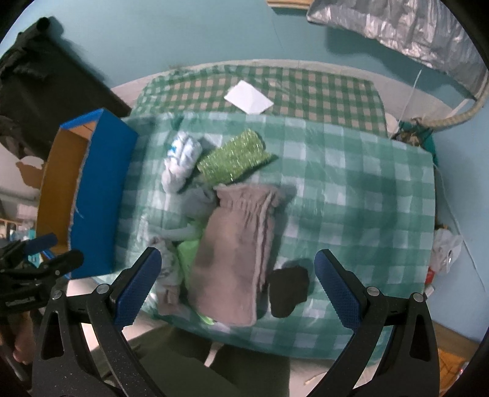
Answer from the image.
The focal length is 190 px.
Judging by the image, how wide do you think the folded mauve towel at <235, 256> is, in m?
Approximately 0.094 m
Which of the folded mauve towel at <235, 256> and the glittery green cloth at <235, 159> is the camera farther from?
The glittery green cloth
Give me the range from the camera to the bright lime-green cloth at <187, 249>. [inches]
Approximately 10.4 in
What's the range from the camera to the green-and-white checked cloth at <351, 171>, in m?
Approximately 0.257 m
